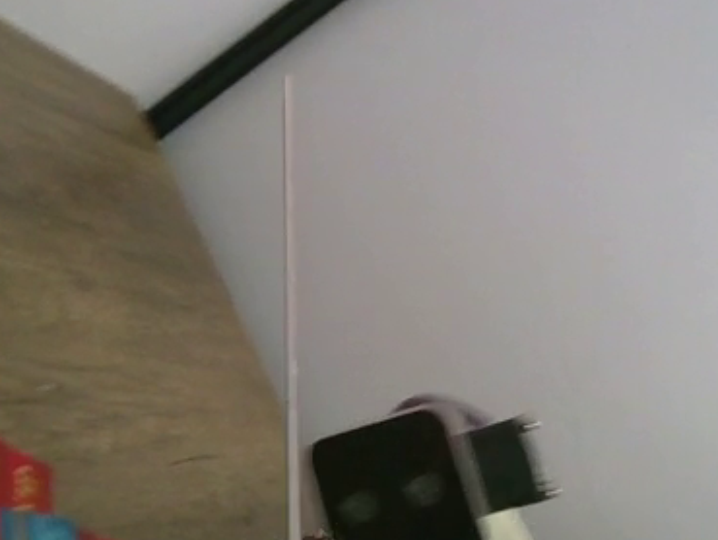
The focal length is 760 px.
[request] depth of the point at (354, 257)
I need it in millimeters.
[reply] 827 millimeters
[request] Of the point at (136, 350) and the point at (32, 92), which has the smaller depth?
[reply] the point at (136, 350)
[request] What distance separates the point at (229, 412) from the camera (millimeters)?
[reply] 653 millimeters
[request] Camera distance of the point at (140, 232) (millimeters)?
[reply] 696 millimeters
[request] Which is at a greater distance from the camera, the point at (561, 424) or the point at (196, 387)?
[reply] the point at (561, 424)
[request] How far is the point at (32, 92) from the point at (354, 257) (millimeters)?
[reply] 360 millimeters
